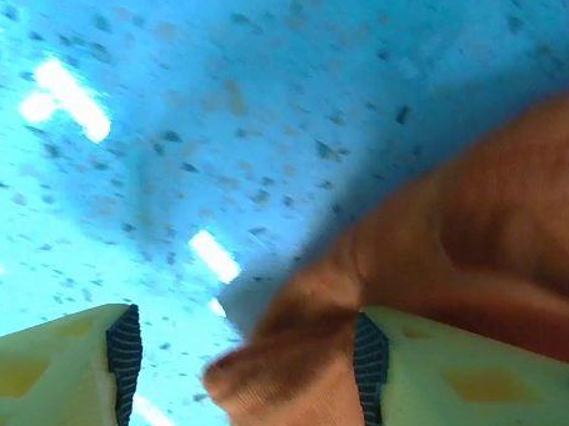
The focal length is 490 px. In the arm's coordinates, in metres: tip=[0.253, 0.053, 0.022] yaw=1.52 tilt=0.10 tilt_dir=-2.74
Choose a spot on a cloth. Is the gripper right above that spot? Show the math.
Cloth: pixel (508, 246)
Going straight down, the gripper lands at: (247, 282)
Offset right in the image ~ 0.048 m
Offset up in the image ~ 0.016 m
Image right, in the arm's axes = (cos(yaw), sin(yaw)) = (cos(1.52), sin(1.52)) = (0.051, 0.999)
Image up, in the arm's axes = (-sin(yaw), cos(yaw)) = (-0.999, 0.051)
Move = offset right * image right + offset up * image up = 0.048 * (0.051, 0.999) + 0.016 * (-0.999, 0.051) = (-0.014, 0.049) m
Goal = tip + move = (0.253, 0.053) + (-0.014, 0.049) = (0.239, 0.102) m
Distance to move = sqrt((-0.014)**2 + 0.049**2) = 0.051 m
Lined up (within 0.02 m)? 0.051 >= 0.02, so no
